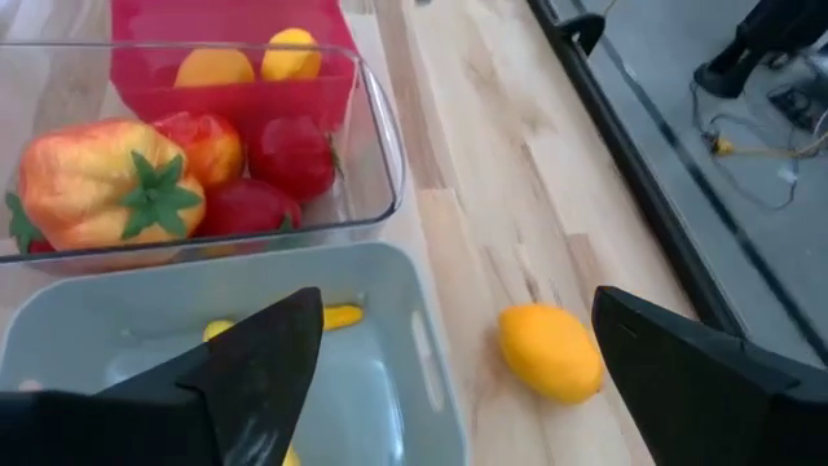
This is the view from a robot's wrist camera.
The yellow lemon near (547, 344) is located 18.1 centimetres from the end effector's fingertips.
